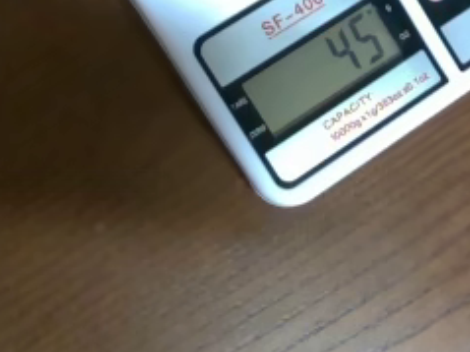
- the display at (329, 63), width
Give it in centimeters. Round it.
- It's about 2 cm across.
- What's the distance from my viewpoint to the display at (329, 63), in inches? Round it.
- The depth is 8 in.
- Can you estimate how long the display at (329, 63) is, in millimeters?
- I'd put the display at (329, 63) at 51 mm.
